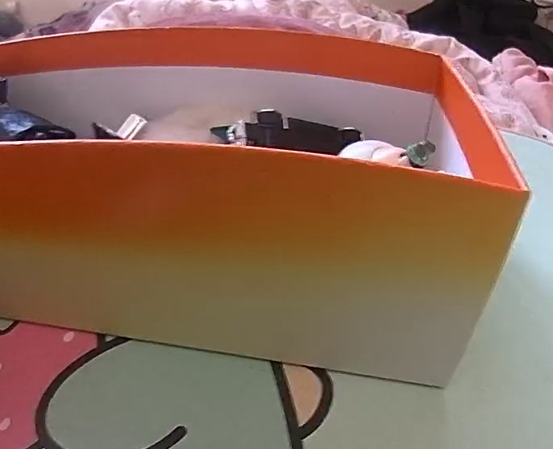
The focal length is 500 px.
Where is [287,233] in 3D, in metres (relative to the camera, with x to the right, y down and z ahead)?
(0.003, 0.002, 0.121)

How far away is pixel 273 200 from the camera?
11.5 centimetres

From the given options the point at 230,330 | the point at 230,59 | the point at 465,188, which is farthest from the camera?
the point at 230,59

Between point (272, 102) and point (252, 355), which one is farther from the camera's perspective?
point (272, 102)

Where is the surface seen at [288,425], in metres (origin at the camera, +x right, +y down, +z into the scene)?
(0.004, 0.056, 0.132)

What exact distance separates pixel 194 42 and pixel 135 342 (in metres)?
0.146

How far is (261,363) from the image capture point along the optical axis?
15.0cm

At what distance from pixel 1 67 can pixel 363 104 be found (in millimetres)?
195

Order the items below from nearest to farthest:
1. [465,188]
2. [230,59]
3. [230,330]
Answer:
[465,188]
[230,330]
[230,59]

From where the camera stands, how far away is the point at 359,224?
11.5cm

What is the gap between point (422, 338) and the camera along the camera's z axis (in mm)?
133

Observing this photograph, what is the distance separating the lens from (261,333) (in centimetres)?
14.4

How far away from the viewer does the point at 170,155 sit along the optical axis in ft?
0.368

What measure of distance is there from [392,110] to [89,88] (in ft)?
0.499

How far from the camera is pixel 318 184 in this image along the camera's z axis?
0.111 m

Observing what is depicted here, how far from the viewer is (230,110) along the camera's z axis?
237mm

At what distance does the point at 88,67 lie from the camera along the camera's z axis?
0.237 metres

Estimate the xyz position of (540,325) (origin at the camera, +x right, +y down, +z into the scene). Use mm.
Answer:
(99, 32, 164)

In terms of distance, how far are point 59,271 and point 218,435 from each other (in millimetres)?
70

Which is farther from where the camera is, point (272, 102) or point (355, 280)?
point (272, 102)

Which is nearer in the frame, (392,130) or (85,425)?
(85,425)

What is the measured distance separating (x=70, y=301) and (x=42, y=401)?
0.034m
